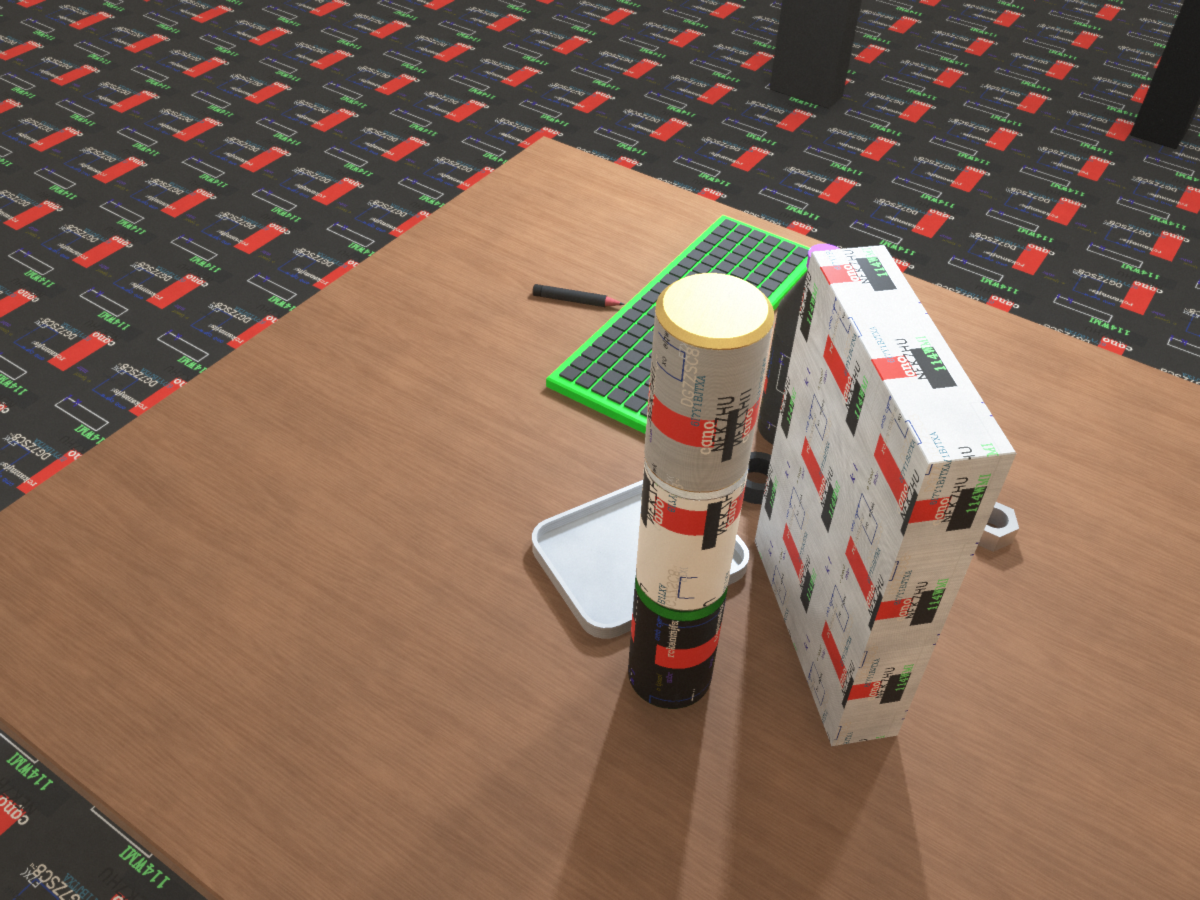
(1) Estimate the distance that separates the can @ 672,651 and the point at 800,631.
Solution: 13.4 cm
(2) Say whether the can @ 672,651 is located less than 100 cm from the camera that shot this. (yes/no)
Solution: Yes
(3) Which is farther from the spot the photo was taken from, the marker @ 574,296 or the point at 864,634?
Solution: The marker @ 574,296
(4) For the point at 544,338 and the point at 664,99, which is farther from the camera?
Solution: The point at 664,99
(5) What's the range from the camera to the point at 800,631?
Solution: 86.9 cm
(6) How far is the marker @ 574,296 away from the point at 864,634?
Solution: 57.7 cm
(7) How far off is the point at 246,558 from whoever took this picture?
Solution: 93.9 cm
